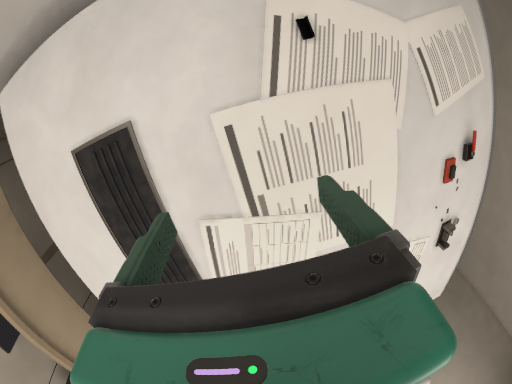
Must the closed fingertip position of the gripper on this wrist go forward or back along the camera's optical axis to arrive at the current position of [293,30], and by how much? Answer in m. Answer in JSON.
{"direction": "forward", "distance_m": 0.242}

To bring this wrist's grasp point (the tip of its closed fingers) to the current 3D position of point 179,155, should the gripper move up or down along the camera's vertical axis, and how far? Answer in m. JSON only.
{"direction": "up", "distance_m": 0.103}

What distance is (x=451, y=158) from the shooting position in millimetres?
553

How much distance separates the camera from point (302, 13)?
1.227 feet

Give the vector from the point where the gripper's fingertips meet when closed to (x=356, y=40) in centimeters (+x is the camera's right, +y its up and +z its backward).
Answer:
(26.5, 39.6, -25.1)

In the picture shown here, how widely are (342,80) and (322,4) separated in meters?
0.210

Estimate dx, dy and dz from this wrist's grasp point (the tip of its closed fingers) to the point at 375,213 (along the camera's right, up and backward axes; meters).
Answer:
(0.068, 0.000, 0.059)

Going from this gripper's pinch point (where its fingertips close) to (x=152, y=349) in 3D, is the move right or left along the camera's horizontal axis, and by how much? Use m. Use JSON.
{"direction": "left", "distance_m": 0.018}

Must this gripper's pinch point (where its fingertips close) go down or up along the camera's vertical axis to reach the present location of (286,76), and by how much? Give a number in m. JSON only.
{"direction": "up", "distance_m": 0.281}

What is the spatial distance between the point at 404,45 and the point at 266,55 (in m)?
0.413

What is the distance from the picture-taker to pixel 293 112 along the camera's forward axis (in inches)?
18.89

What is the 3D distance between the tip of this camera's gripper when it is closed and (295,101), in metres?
0.402

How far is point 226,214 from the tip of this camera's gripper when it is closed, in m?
0.451

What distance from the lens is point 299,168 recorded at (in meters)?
0.543

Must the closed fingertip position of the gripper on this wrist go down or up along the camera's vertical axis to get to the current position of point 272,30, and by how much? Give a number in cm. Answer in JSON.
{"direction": "up", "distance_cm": 38.5}

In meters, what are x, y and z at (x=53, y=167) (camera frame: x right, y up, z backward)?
(-0.680, 0.082, -0.481)

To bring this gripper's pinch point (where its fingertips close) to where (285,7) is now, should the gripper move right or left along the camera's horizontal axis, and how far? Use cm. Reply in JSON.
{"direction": "right", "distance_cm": 7.9}

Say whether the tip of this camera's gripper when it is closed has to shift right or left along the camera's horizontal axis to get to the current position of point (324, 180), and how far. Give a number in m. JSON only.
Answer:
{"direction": "right", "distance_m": 0.055}

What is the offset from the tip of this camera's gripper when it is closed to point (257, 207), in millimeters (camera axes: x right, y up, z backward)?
(13, -32, -433)
